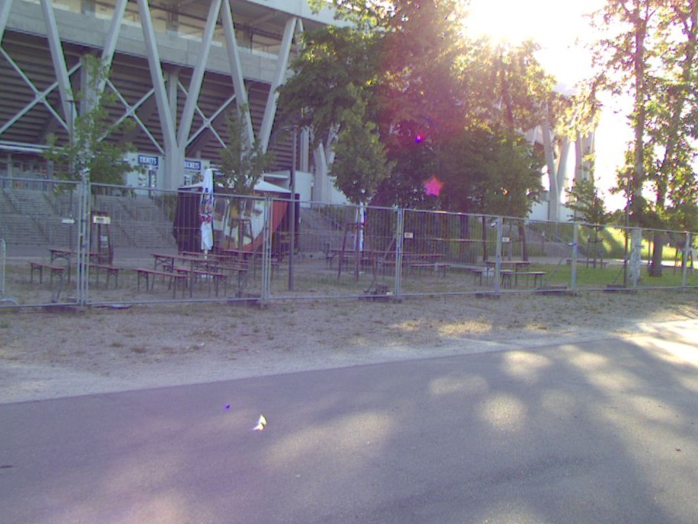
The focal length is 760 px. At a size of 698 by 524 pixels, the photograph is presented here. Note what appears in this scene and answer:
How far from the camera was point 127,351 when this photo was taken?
8303 mm

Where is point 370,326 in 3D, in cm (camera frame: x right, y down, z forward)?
(32, 95, 1157)

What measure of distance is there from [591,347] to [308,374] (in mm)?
4868

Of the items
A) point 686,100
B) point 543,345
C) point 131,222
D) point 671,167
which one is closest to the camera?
point 543,345

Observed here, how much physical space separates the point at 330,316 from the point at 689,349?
212 inches

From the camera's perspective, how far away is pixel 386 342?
33.1 feet

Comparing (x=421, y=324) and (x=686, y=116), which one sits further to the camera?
(x=686, y=116)

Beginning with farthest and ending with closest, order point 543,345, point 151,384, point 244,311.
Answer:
point 244,311
point 543,345
point 151,384

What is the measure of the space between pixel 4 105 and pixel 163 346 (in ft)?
217

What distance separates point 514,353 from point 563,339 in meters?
2.22

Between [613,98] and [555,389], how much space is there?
2758cm

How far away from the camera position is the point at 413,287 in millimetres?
20345

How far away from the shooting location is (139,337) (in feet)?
30.3

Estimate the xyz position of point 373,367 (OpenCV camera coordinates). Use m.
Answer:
(0.26, 1.09, 8.12)

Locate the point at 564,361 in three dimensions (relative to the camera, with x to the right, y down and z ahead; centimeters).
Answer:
(260, 116, 924)

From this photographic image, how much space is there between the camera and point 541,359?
9.20m

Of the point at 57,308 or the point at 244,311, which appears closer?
the point at 57,308

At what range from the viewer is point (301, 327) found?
11081 millimetres

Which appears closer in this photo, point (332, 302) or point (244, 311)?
point (244, 311)

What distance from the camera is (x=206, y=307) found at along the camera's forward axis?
1270 centimetres

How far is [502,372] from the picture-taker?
26.8 ft

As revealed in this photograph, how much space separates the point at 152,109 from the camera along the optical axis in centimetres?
7384

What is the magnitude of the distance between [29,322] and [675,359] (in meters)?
8.50
